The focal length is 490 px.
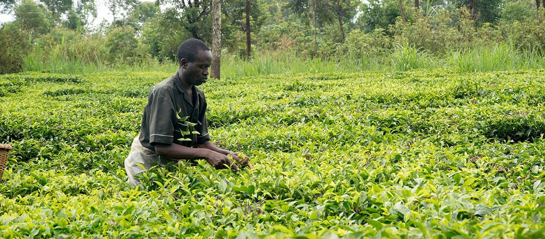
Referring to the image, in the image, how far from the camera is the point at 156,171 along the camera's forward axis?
12.3ft

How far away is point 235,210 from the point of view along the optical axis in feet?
9.52

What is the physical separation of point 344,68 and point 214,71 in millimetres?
3806

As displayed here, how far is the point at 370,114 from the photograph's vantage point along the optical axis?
6.26 metres

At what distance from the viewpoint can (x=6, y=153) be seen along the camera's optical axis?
4148mm

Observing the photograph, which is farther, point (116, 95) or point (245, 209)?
point (116, 95)

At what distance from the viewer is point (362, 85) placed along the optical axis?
30.5 feet

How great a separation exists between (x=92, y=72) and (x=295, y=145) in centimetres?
1336

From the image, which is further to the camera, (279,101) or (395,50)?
(395,50)

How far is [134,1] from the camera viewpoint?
5000cm

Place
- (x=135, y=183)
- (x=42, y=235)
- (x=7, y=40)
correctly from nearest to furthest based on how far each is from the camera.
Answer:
1. (x=42, y=235)
2. (x=135, y=183)
3. (x=7, y=40)

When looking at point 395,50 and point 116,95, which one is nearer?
point 116,95

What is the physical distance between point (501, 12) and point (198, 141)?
28.6 metres

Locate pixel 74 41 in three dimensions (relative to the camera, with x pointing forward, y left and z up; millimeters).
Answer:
(18703, 7486, 2942)

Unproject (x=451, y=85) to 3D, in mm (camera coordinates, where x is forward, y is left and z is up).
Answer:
(7742, -2799, 528)

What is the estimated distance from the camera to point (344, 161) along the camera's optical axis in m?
4.32

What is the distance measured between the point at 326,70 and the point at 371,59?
1.59 metres

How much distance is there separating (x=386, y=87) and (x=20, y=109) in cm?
619

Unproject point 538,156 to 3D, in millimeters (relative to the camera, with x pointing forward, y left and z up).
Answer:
(4082, -2195, -302)

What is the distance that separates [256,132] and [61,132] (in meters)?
2.51

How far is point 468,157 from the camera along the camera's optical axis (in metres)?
4.12

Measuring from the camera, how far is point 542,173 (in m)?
3.28

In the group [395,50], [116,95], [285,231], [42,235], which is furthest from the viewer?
[395,50]
